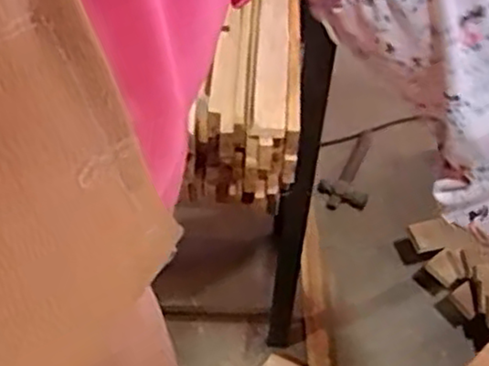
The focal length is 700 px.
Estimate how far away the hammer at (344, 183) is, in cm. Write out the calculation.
Edge pixels: (362, 131), (359, 211)
Physical size across the view ≈ 18.6 cm
Size in the image = √((362 − 359)² + (211 − 131)²) = 80 px
Depth = focal length × physical size / size in the image = 700 × 18.6 / 80 = 162.8 cm
